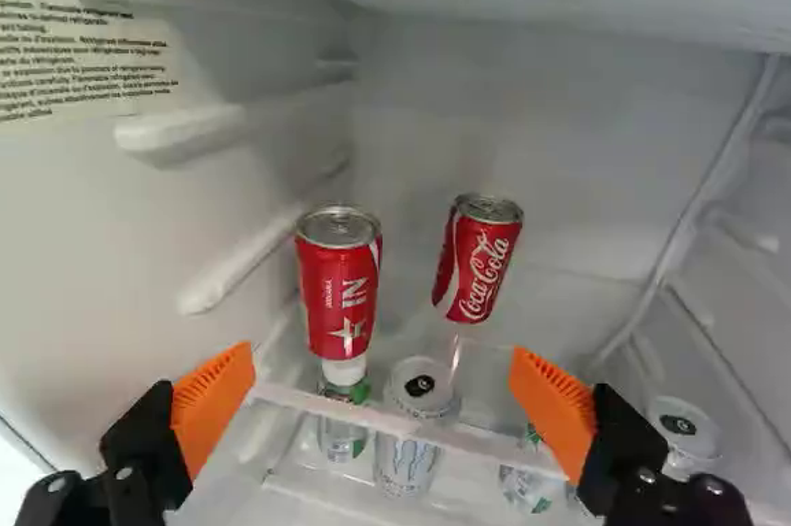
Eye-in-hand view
Is the tall red can seen at (483, 228) too broad to fit between fingers with a 1 inch opening?
Options: Yes | No
-> Yes
On screen, is the tall red can seen at (483, 228) positioned down or up compared with the silver can seen at (418, 392)?
Options: down | up
-> up
